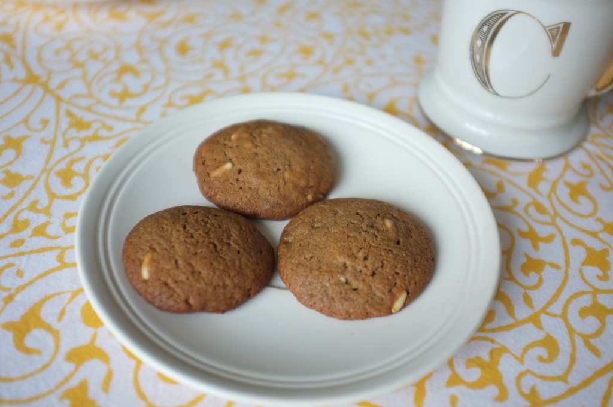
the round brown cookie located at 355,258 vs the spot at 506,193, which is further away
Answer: the spot at 506,193
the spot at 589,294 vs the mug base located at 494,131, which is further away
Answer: the mug base located at 494,131
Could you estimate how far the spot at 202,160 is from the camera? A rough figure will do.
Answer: 33 centimeters
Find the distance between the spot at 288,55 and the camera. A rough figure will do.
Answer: 45 centimeters
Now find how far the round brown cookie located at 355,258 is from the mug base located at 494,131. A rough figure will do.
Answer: 13 centimeters
